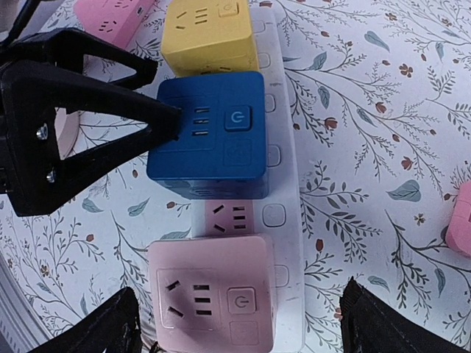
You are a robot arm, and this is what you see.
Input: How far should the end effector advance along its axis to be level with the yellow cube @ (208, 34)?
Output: Approx. 98 millimetres.
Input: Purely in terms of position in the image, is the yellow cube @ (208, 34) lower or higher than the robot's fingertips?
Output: The yellow cube @ (208, 34) is higher in the image.
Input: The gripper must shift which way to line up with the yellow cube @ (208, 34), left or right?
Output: It's left for the yellow cube @ (208, 34).
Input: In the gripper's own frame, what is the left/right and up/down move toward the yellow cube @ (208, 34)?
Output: The gripper should go 18 millimetres left and 107 millimetres up.
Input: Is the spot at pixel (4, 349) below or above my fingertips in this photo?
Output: In the photo, the spot at pixel (4, 349) is below the fingertips.
